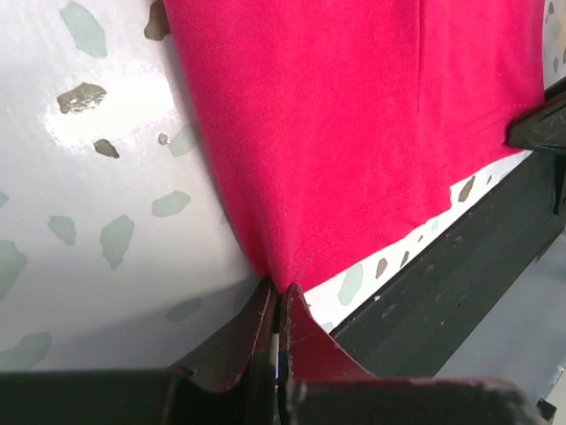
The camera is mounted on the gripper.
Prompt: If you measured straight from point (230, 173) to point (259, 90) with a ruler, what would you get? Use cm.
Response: It comes to 2.5 centimetres.

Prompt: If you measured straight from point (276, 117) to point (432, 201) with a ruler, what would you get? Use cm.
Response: It comes to 10.0 centimetres.

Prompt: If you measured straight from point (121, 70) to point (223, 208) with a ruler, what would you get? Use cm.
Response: It comes to 4.8 centimetres.

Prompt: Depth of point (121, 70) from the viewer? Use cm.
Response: Its depth is about 9.7 centimetres.

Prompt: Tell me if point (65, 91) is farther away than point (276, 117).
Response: No

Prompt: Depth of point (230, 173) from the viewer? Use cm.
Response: Looks like 11.9 centimetres.

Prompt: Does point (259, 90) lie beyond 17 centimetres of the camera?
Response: No

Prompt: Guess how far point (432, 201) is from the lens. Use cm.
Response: Close to 18.6 centimetres.

